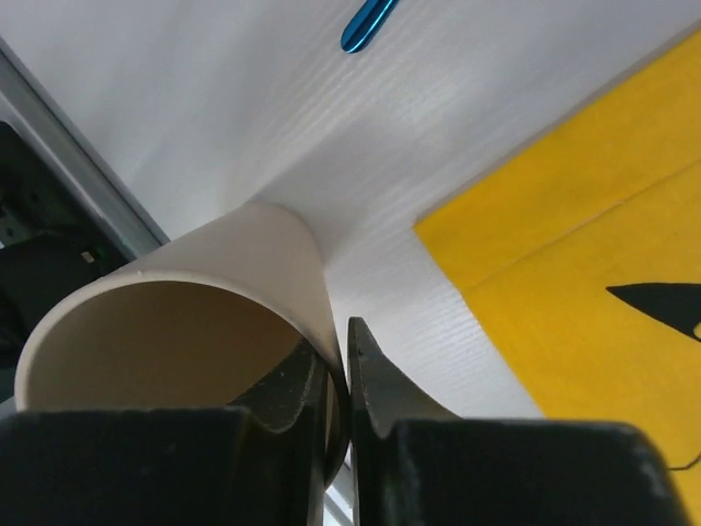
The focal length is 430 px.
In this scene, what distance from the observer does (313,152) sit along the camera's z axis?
0.207 metres

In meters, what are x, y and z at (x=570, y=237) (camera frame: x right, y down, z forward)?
(0.095, -0.013, 0.185)

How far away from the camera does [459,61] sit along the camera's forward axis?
0.173 meters

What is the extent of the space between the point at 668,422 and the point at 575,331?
6.4cm

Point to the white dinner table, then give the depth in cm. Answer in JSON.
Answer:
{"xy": [197, 99], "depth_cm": 21.5}

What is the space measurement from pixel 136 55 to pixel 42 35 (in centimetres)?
6.1

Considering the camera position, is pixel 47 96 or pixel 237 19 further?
pixel 47 96

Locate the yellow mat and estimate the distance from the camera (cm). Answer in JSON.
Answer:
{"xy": [570, 285], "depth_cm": 19.3}

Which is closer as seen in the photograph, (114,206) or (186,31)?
(186,31)

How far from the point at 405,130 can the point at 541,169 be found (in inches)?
2.35

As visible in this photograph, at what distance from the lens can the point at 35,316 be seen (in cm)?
22.9

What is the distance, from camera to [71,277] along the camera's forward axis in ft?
0.825

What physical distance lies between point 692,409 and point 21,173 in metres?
0.381

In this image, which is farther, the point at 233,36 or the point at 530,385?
the point at 530,385

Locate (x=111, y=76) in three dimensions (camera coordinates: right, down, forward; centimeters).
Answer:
(-12.7, -10.1, 22.5)

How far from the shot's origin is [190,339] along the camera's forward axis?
16.9cm

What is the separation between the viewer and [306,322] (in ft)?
0.331

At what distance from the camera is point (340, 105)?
0.637 feet

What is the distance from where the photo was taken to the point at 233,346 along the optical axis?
0.180 metres

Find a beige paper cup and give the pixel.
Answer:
(208, 263)
